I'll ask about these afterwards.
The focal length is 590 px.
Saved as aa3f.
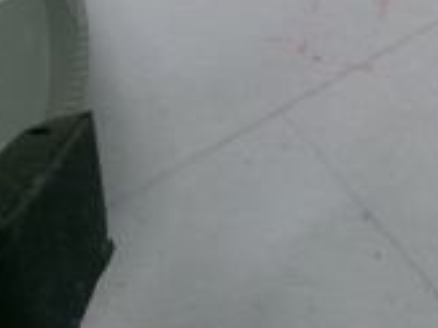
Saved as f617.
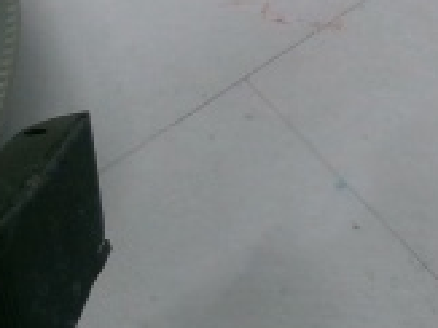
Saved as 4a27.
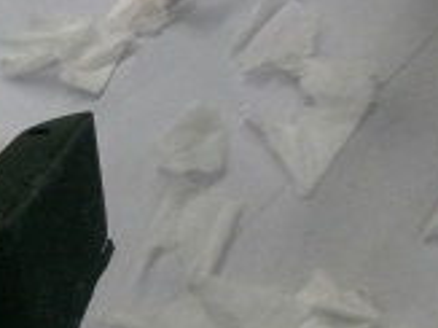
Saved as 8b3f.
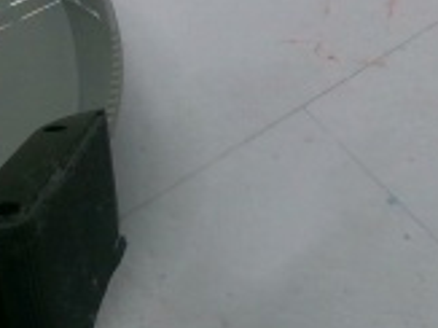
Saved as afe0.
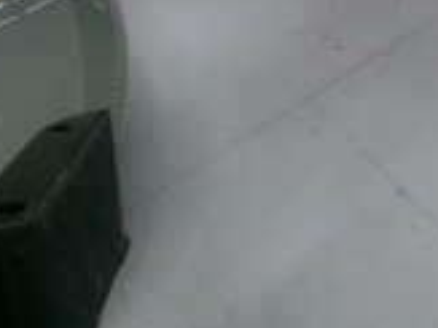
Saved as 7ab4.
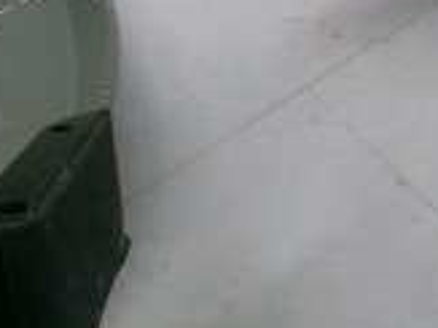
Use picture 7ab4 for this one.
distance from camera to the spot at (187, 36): 0.198m
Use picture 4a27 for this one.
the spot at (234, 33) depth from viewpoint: 0.259m
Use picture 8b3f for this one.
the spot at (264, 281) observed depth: 0.156m
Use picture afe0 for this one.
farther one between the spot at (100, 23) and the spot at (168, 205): the spot at (100, 23)
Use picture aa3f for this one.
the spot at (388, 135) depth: 0.174m
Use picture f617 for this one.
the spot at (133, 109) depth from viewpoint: 0.167m
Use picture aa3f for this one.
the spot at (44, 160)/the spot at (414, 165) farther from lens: the spot at (414, 165)
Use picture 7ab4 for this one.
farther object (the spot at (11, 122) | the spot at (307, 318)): the spot at (11, 122)
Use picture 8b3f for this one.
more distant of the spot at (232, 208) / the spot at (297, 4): the spot at (297, 4)
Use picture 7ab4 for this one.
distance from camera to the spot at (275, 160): 0.169m
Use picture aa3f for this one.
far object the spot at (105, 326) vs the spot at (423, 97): the spot at (423, 97)
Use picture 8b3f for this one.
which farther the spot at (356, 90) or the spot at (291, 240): the spot at (356, 90)
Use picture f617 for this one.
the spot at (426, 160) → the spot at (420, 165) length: 0.002m
